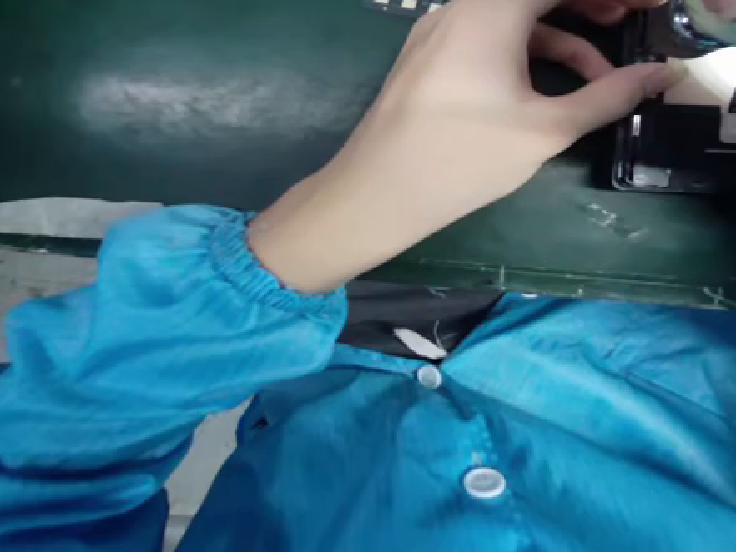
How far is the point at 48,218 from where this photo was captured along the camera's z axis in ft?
0.839

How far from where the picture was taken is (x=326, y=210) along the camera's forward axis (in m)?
0.178

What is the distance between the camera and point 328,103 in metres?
0.221

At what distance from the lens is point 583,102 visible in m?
0.163

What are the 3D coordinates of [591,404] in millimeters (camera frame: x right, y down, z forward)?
(146, 107, 358)

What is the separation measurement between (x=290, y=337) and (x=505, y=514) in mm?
152

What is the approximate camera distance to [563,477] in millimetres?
308

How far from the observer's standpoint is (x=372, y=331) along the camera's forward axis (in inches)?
16.54

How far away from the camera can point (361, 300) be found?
0.436 m

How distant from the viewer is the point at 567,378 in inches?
14.27

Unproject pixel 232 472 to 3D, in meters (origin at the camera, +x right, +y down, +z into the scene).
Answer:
(-0.074, 0.142, 0.345)

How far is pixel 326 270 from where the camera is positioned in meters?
0.190

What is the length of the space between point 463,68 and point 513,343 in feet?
0.925

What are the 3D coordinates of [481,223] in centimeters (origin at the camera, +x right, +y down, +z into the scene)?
(5.3, -3.2, 23.8)

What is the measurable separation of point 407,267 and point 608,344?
22.3cm
